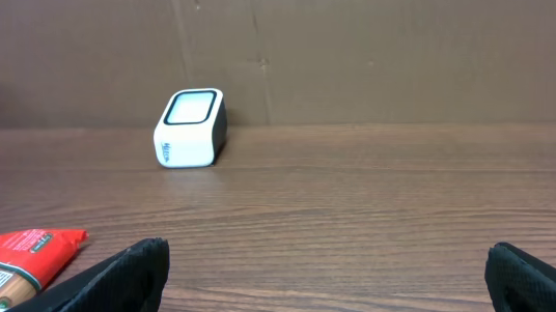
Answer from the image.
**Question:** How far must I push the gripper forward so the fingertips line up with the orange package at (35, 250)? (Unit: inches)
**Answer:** Estimated 6.8 in.

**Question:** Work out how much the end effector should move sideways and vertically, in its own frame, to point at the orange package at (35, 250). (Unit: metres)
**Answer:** Go 0.282 m to the left and 0.164 m down.

